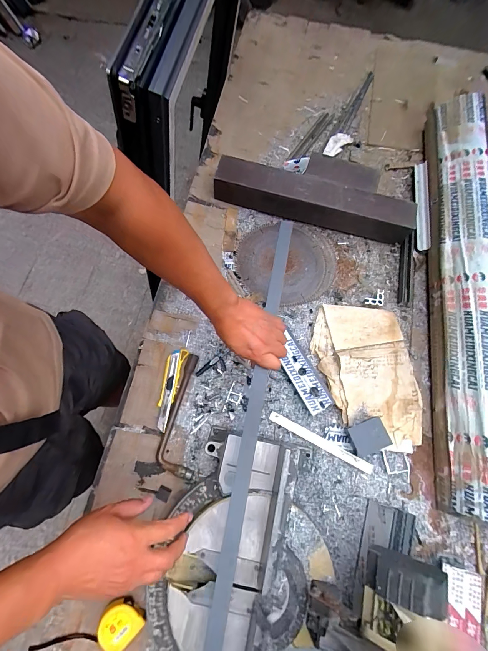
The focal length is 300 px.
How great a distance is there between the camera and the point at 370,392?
0.692 meters

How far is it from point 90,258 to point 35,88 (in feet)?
4.507

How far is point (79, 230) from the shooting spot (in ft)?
4.854

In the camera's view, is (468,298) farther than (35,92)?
Yes

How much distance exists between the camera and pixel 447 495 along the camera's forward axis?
606 mm

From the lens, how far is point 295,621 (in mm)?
483

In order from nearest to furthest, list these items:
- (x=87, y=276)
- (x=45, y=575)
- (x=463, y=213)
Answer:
(x=45, y=575)
(x=463, y=213)
(x=87, y=276)

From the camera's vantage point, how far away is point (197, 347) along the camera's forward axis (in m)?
0.717

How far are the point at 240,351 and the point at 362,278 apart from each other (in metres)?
0.459

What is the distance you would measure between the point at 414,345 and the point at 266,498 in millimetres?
503

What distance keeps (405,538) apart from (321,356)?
389mm

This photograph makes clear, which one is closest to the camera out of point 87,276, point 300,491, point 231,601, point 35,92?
point 35,92

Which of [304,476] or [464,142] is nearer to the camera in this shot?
[304,476]

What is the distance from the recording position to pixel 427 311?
2.534ft

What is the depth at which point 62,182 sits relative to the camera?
265mm

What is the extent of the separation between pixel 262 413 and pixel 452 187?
0.751m

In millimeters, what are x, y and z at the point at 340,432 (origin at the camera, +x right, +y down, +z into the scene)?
(214, 237, 670)

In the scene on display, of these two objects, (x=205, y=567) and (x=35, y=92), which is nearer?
(x=35, y=92)

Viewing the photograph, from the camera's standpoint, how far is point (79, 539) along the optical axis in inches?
14.55

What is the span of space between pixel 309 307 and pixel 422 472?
44.6cm

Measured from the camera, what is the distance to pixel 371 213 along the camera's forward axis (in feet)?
2.496

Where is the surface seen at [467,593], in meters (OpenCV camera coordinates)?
(0.399, 0.477, 0.540)

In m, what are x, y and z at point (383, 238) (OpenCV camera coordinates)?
(0.377, -0.236, 0.817)
